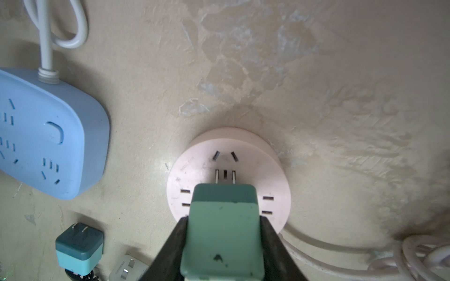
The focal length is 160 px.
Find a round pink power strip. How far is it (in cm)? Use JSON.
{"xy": [228, 149], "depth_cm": 11.9}
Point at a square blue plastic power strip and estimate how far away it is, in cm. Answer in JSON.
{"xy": [55, 122], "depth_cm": 12.6}
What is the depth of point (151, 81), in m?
0.14
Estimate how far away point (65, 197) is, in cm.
14.9
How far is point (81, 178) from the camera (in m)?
0.14
